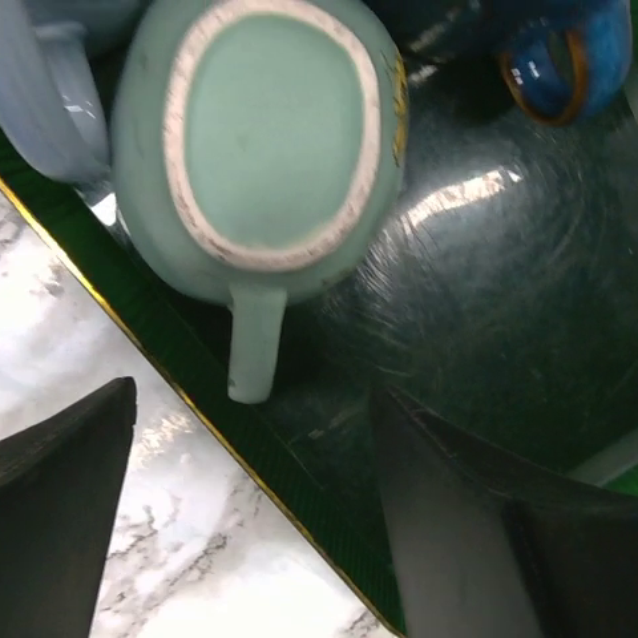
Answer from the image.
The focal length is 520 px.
Straight-line range from the fingertips to the mint mug seen at (259, 125): 7.7 cm.
The lateral move that lines the hand up with the dark blue mug seen at (564, 52) is 7.3 cm right.
Along where the gripper points, the separation between its tips and the dark blue mug seen at (564, 52) is 4.3 cm.
